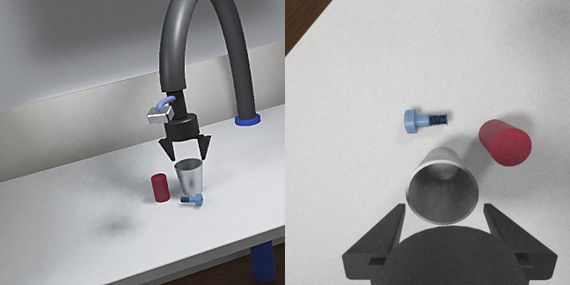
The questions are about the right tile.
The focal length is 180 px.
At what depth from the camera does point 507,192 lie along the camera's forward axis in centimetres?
25.3

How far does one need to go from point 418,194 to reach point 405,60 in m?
0.163

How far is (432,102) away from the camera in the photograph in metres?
0.230

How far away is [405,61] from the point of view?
0.220 meters

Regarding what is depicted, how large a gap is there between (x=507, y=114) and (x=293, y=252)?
0.418 meters

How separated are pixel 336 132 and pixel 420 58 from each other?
152 millimetres

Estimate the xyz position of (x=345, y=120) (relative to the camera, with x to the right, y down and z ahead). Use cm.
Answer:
(-11.2, -3.1, 24.7)

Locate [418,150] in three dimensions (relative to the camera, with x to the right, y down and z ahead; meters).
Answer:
(-0.013, 0.011, 0.249)

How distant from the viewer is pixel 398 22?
0.686 ft

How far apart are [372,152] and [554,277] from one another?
1.180 ft

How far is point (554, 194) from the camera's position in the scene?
24.8cm

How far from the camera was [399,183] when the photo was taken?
0.868 ft

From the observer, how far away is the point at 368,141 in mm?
252

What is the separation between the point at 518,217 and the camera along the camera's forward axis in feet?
0.859

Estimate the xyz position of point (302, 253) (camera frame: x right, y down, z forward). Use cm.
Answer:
(-21.7, 19.4, 31.8)

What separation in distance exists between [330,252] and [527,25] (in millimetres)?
445

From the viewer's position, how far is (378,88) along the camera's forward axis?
0.759ft
